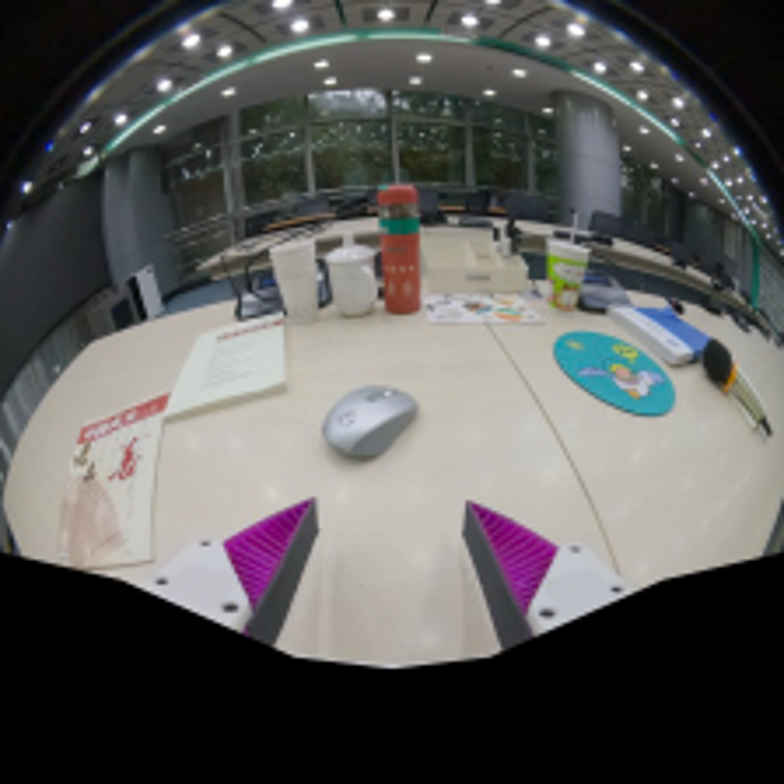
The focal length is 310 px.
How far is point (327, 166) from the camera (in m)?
3.857
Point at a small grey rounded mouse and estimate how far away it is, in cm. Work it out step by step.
Pixel: (362, 421)
Edge pixels: (346, 395), (391, 440)
Apparent span = √((391 − 346)² + (440 − 395)²) = 64 px
Real span ≈ 5.9 cm
Depth = focal length × real span / apparent span = 310 × 5.9 / 64 = 28.6 cm
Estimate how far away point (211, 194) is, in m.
3.529
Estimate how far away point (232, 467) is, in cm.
26.4
